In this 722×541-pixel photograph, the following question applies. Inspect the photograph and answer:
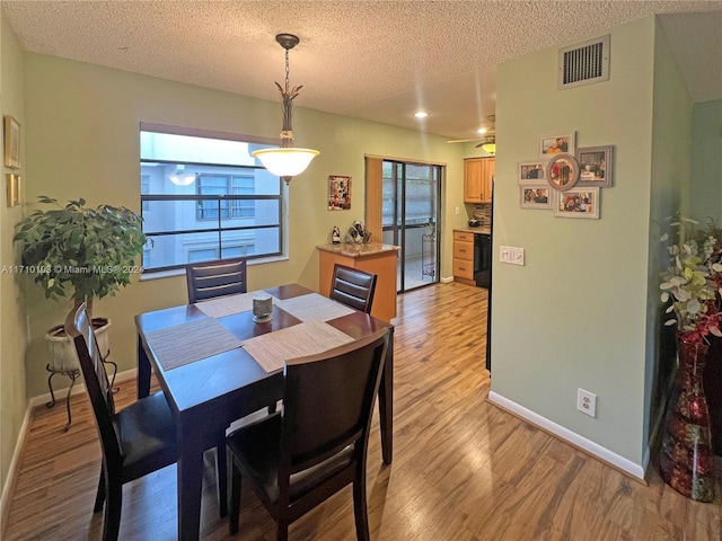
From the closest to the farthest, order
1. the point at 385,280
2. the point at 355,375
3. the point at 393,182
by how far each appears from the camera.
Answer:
the point at 355,375 < the point at 385,280 < the point at 393,182

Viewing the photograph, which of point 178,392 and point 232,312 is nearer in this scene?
point 178,392

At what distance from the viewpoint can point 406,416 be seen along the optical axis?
2611mm

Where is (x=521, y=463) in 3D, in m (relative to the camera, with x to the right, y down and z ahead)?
(0.90, 1.08, 2.16)

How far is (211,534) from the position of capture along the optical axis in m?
1.70

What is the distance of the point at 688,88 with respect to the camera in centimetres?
311

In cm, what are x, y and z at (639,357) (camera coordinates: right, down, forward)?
(147, 46, 204)

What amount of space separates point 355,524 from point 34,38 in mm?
3222

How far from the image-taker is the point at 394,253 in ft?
14.4

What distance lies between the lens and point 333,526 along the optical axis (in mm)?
1741

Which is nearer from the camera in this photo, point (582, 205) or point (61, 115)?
point (582, 205)

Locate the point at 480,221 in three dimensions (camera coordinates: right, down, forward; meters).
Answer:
(2.04, -0.84, 6.63)

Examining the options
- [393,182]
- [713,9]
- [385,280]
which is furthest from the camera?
[393,182]

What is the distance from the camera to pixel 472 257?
6316mm

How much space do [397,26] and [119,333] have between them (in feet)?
9.81

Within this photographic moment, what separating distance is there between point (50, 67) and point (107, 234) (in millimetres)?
1257

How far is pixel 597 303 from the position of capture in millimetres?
2180

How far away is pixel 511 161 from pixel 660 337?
54.9 inches

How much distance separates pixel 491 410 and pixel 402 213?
11.9 ft

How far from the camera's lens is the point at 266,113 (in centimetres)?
372

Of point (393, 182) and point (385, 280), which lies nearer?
point (385, 280)

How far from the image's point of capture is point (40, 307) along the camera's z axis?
2699 mm

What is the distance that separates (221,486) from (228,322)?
2.63 feet
